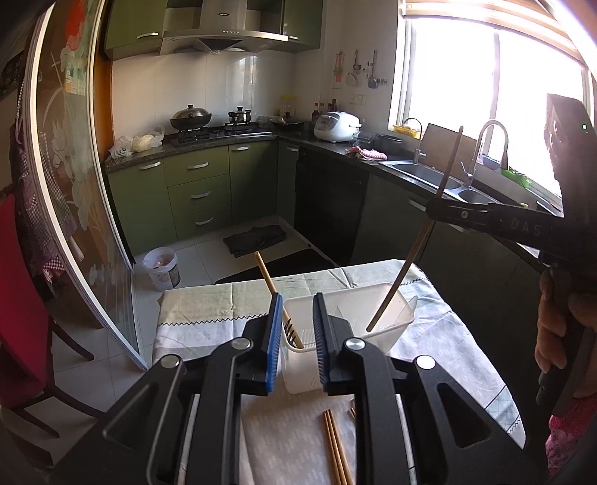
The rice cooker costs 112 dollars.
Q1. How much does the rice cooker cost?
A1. The rice cooker costs 112 dollars.

Q2. Give me the depth of the sink at <429, 175>.
A2. 108.7 centimeters

Q3. Next, the distance between the sink at <429, 175> and pixel <151, 210>.
A3. 176.4 centimeters

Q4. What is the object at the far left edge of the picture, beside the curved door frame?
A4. It is a red chair with dark legs.

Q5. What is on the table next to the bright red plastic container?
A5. The container is white, not red; chopsticks lie beside it.

Q6. Please compute the straight-line distance between pixel <396, 62> and pixel <309, 205>.
A6. 125.3 centimeters

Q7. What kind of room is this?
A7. A kitchen

